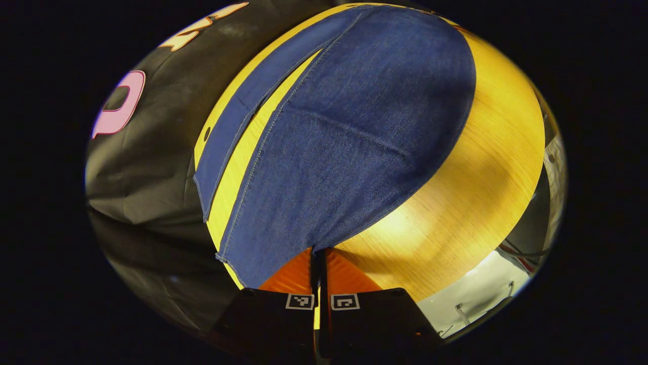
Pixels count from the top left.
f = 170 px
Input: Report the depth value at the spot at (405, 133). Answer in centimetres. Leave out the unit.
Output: 11.6
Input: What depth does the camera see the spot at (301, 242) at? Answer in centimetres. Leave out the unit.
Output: 16.2
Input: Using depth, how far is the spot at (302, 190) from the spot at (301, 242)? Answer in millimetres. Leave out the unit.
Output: 63
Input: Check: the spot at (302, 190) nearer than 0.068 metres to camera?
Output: no
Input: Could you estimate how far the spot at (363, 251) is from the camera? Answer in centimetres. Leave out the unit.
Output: 13.0
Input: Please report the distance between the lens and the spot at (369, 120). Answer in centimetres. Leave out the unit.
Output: 13.6
